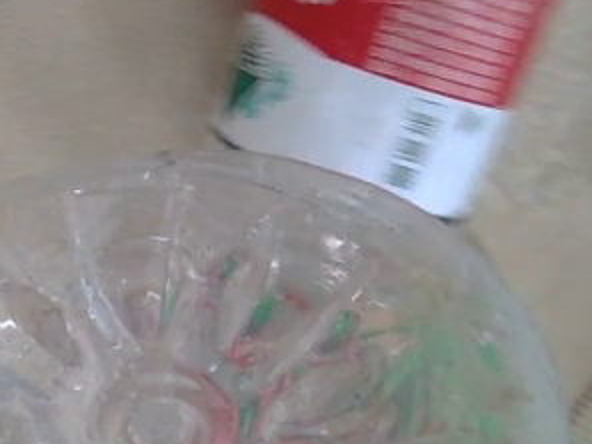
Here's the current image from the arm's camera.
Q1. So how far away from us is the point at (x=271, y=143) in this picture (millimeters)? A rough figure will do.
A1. Close to 164 millimeters.

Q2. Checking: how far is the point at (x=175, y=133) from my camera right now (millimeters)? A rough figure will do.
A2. Approximately 194 millimeters.

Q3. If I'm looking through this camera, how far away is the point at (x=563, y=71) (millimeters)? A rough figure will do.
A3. I'd estimate 311 millimeters.

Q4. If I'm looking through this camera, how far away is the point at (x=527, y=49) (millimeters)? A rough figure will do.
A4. Approximately 166 millimeters.

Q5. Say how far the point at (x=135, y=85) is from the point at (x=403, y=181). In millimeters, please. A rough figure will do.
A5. The distance is about 67 millimeters.

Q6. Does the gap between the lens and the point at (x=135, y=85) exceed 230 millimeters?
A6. Nope.

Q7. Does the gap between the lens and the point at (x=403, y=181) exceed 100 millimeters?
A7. Yep.

